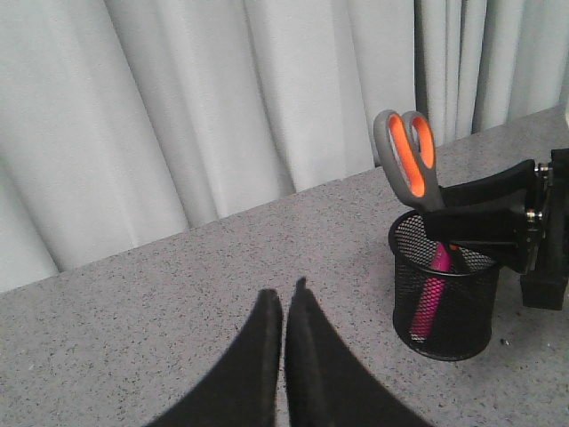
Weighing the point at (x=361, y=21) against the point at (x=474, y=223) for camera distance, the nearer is the point at (x=474, y=223).
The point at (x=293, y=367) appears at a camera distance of 91mm.
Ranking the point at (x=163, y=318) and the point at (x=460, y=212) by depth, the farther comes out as the point at (x=163, y=318).
